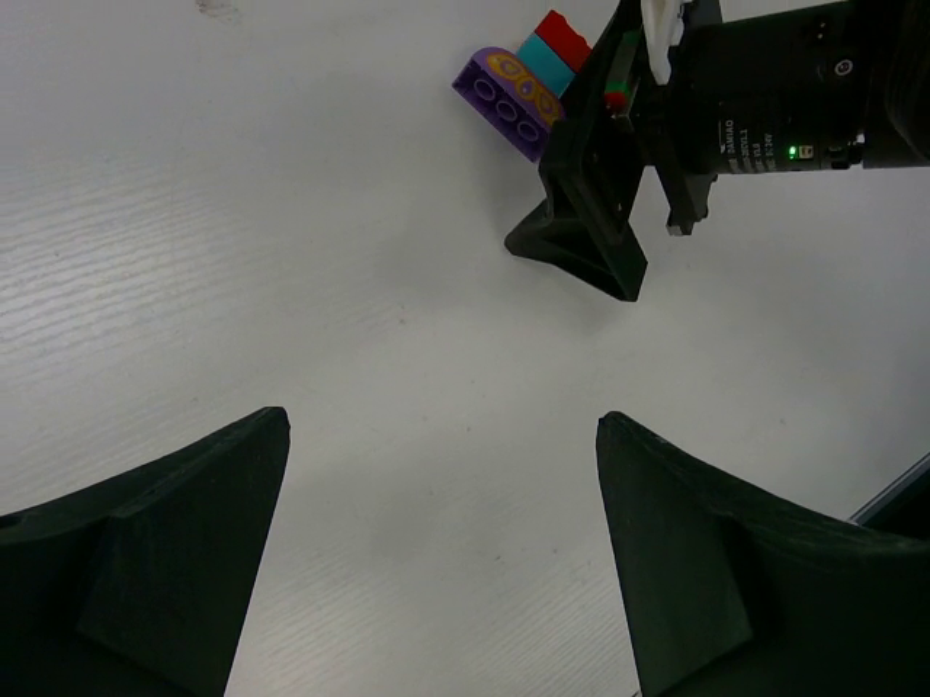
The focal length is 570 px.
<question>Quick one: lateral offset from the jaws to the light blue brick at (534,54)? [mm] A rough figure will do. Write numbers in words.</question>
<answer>forty-three millimetres to the right</answer>
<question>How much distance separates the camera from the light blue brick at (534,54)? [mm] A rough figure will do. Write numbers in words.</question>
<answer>two hundred ninety-seven millimetres</answer>
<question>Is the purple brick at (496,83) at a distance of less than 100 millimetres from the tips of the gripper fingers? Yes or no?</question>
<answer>no</answer>
